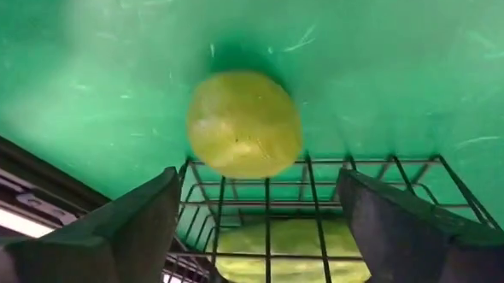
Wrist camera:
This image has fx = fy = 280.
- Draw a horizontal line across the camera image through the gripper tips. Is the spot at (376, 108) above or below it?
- In the camera image, the spot at (376, 108) is above the gripper tips.
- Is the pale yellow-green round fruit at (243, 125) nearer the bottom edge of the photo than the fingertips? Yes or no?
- No.
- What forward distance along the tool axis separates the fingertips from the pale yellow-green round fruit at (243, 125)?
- Ignoring sideways offset, the pale yellow-green round fruit at (243, 125) is ahead of the fingertips along the approach axis by 5 mm.
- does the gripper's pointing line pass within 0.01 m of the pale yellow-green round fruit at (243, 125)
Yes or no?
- No
